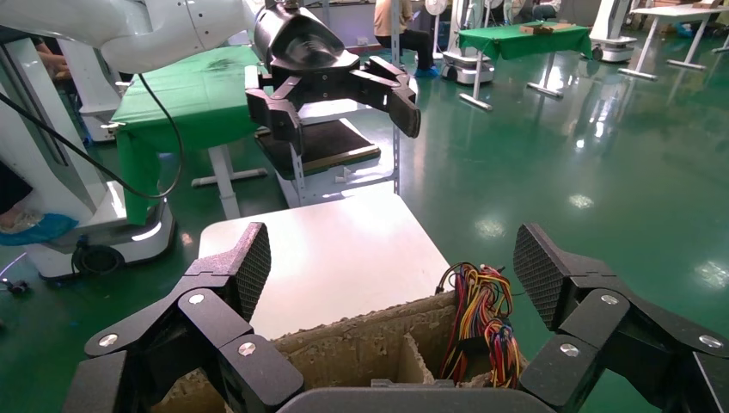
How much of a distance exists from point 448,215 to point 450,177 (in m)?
0.466

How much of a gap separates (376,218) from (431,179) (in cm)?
160.5

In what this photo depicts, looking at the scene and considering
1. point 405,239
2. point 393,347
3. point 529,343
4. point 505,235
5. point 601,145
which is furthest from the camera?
point 601,145

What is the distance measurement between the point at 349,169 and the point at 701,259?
180.2cm

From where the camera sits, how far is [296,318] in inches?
30.28

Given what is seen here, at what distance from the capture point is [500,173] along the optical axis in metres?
2.633

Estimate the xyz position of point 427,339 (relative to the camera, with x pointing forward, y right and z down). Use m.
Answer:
(0.458, 0.074, 0.157)

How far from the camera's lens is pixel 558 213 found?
2.199 meters

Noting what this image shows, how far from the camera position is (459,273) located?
17.87 inches

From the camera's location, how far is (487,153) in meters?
2.897

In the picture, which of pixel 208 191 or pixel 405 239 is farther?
pixel 208 191

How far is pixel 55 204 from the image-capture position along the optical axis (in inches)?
58.98

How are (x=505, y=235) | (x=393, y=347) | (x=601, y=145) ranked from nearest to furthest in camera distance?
(x=393, y=347) → (x=505, y=235) → (x=601, y=145)

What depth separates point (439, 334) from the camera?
0.460 m

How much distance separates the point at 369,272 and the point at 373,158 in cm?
116.4

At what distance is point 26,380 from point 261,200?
1325 mm

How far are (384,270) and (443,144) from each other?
2340 millimetres

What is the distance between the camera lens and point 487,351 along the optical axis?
1.323ft

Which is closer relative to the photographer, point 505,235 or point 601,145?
point 505,235

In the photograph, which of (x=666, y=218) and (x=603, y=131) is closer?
(x=666, y=218)

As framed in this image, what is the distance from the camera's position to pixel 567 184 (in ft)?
8.079

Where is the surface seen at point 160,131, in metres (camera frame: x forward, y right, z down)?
(1.282, -0.711, -0.274)

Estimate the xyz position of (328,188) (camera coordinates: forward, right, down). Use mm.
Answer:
(1769, -180, -107)
